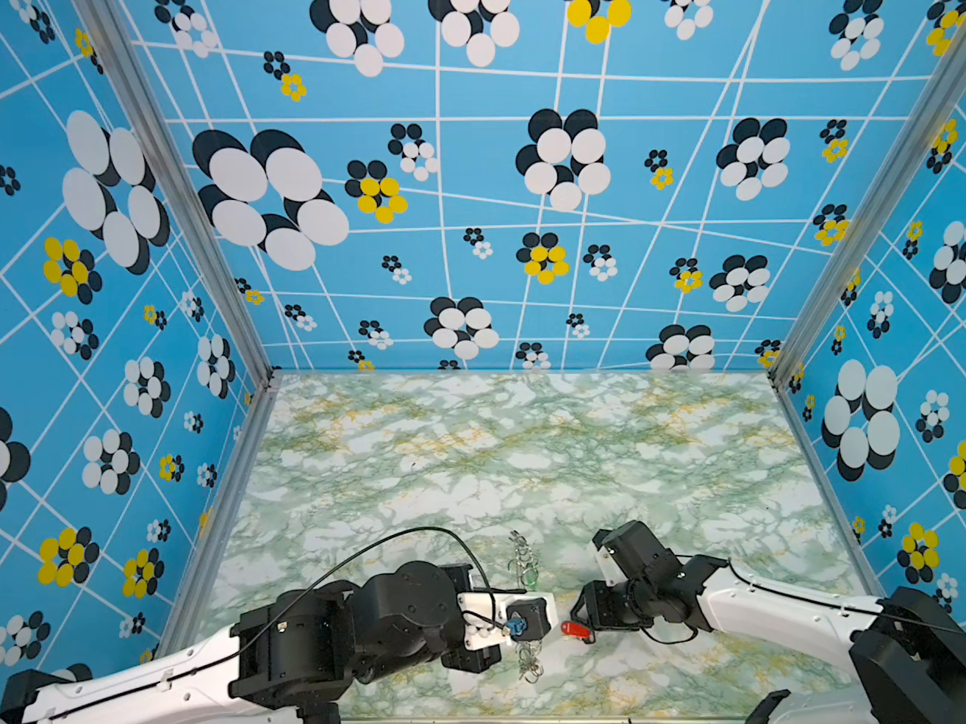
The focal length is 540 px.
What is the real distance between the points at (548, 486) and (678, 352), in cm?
46.2
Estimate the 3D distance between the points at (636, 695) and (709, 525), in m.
0.33
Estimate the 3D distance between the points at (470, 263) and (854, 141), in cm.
66.5
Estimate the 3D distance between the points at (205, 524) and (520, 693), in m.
0.67
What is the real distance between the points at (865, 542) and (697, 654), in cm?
42.0
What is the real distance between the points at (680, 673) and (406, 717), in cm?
41.5
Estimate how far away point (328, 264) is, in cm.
105.8
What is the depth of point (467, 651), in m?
0.52
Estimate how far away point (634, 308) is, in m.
1.12
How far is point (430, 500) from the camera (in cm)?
102.6
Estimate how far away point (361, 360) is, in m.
1.24
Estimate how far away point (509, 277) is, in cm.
108.0
